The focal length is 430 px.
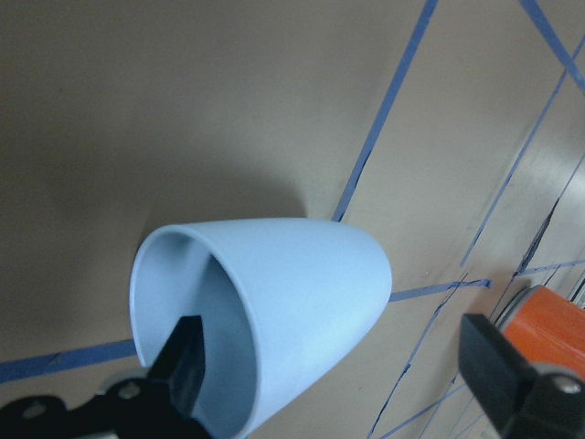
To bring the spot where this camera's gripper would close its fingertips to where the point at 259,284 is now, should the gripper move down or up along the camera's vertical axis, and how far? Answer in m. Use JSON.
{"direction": "up", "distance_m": 0.018}

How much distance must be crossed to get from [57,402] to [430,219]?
29.5cm

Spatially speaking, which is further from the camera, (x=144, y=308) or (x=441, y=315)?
(x=441, y=315)

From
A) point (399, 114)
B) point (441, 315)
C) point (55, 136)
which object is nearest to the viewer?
point (55, 136)

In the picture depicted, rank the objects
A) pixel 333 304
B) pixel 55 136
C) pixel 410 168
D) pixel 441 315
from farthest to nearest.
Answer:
pixel 441 315 → pixel 410 168 → pixel 333 304 → pixel 55 136

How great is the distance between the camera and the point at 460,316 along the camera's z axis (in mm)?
528

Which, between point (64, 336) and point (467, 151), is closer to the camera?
point (64, 336)

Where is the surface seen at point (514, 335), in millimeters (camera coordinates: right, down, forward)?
(334, 183, 667)

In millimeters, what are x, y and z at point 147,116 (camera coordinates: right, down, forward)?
(-52, -35, 147)

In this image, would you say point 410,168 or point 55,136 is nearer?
point 55,136

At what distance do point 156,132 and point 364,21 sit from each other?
10.7cm

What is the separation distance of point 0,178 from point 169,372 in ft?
0.253

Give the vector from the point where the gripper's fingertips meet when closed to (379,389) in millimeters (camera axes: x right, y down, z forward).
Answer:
(74, 144, 297)

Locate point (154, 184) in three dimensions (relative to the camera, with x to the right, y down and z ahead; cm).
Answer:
(-5.5, -1.3, 16.1)

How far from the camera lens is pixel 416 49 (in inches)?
8.97

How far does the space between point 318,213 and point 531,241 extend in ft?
1.540

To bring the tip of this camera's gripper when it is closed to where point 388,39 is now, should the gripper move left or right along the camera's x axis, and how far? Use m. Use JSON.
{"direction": "right", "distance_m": 0.032}

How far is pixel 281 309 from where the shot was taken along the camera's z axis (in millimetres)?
133

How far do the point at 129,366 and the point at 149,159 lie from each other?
101mm

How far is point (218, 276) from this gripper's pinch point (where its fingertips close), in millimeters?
59

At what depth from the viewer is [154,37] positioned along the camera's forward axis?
13.7 centimetres

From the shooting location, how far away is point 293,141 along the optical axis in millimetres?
199

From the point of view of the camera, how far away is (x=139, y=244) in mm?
169

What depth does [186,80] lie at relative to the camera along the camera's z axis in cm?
15.0

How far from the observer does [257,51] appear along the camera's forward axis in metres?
0.164

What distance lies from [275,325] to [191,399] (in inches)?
1.33

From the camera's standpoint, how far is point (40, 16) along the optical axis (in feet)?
0.376
